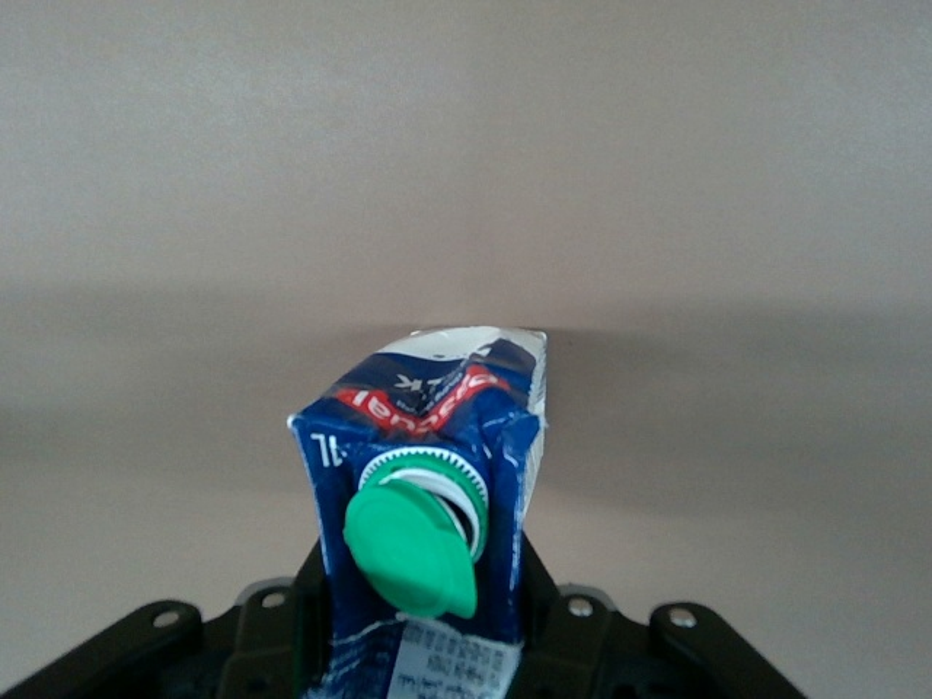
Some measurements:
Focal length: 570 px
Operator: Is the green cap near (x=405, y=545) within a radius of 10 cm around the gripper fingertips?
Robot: Yes.
